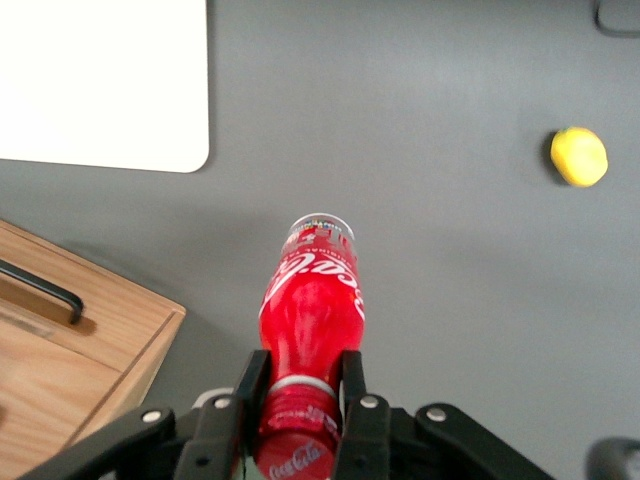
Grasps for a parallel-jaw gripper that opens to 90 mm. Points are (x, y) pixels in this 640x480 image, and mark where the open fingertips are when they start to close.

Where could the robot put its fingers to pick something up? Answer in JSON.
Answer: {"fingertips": [[566, 188], [582, 123]]}

